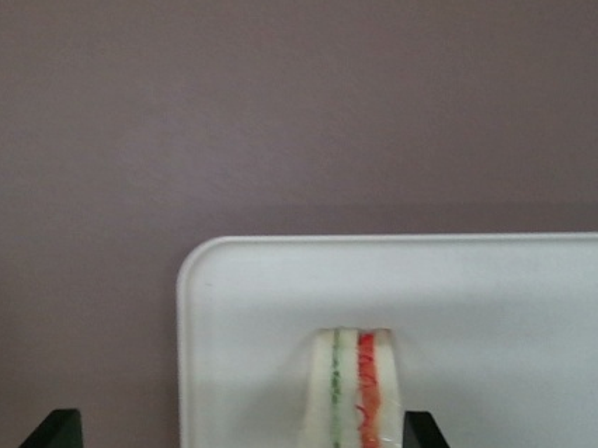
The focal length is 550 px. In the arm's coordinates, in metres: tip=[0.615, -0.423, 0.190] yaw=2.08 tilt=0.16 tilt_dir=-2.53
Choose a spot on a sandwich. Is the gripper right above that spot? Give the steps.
Sandwich: pixel (351, 447)
Where the gripper would land: (272, 322)
Gap right in the image ≈ 0.046 m
Gap up in the image ≈ -0.062 m
Image right, in the arm's axes = (cos(yaw), sin(yaw)) = (cos(2.08), sin(2.08)) = (-0.487, 0.873)
Image up, in the arm's axes = (-sin(yaw), cos(yaw)) = (-0.873, -0.487)
Move = gap right × image right + gap up × image up = 0.046 × (-0.487, 0.873) + (-0.062) × (-0.873, -0.487) = (0.032, 0.070) m
Goal = tip + move = (0.615, -0.423) + (0.032, 0.070) = (0.647, -0.353) m
Length of the move = √(0.032² + 0.070²) = 0.077 m
Lined up (within 0.02 m)? 0.077 ≥ 0.02, so no
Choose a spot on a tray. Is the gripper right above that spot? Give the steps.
Tray: pixel (565, 375)
Where the gripper would land: (272, 322)
Gap right in the image ≈ 0.190 m
Gap up in the image ≈ -0.036 m
Image right, in the arm's axes = (cos(yaw), sin(yaw)) = (cos(2.08), sin(2.08)) = (-0.487, 0.873)
Image up, in the arm's axes = (-sin(yaw), cos(yaw)) = (-0.873, -0.487)
Move = gap right × image right + gap up × image up = 0.190 × (-0.487, 0.873) + (-0.036) × (-0.873, -0.487) = (-0.061, 0.183) m
Goal = tip + move = (0.615, -0.423) + (-0.061, 0.183) = (0.554, -0.240) m
Length of the move = √((-0.061)² + 0.183²) = 0.193 m
Lined up (within 0.02 m)? 0.193 ≥ 0.02, so no
